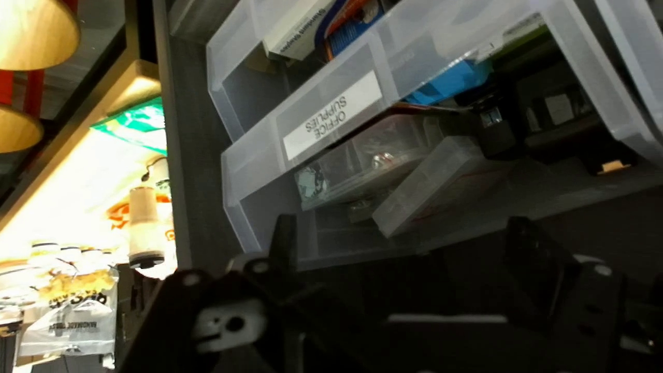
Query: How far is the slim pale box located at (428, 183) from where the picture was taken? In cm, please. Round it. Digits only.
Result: 29
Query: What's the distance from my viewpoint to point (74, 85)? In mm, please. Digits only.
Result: 1943
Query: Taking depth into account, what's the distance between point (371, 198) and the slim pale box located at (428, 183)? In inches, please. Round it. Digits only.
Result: 4
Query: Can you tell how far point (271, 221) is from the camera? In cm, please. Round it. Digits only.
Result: 34
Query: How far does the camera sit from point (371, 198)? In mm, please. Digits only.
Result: 383
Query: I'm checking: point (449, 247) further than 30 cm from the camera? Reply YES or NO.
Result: YES.
